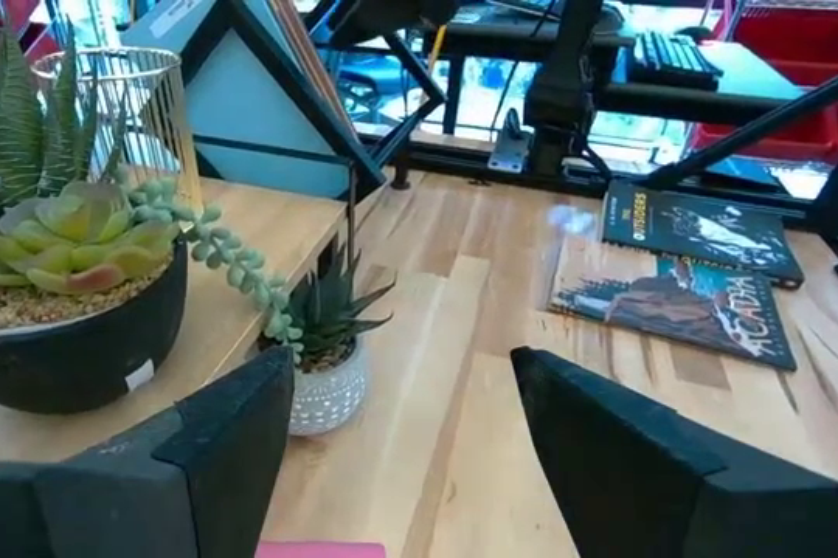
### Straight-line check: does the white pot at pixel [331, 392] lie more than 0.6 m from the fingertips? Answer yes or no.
no

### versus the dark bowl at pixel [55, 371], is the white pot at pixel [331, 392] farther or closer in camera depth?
farther

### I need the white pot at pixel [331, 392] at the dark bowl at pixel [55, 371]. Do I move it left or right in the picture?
left

